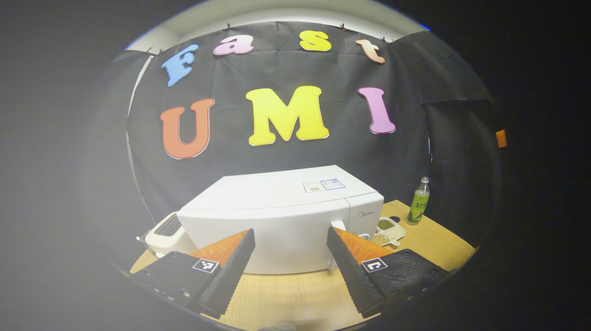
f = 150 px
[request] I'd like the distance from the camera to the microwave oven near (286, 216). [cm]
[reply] 21.0 cm
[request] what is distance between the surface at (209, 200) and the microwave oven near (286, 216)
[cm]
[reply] 17.7 cm
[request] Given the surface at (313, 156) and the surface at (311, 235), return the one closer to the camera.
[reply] The surface at (311, 235)
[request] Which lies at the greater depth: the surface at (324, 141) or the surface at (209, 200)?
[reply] The surface at (324, 141)
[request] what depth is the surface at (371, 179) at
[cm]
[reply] 66.6 cm
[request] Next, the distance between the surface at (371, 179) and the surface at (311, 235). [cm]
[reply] 56.8 cm
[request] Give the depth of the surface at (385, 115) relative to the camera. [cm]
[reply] 61.4 cm
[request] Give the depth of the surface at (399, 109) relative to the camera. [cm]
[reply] 61.4 cm
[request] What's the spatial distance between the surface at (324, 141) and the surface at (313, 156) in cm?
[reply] 9.3 cm
